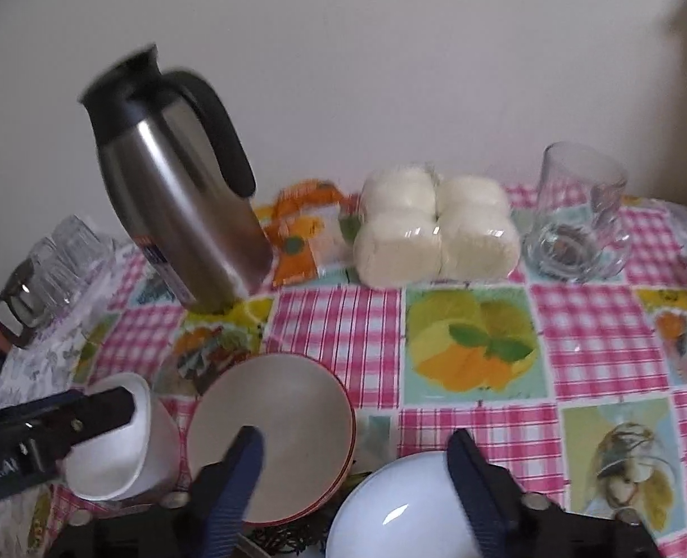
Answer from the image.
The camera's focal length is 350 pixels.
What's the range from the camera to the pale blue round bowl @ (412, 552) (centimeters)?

Approximately 15 centimeters

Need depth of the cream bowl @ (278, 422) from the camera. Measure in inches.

Approximately 8 inches

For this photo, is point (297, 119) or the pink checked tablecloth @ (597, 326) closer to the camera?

The pink checked tablecloth @ (597, 326)

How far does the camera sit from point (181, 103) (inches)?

Approximately 10 inches

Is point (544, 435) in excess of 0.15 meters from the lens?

Yes

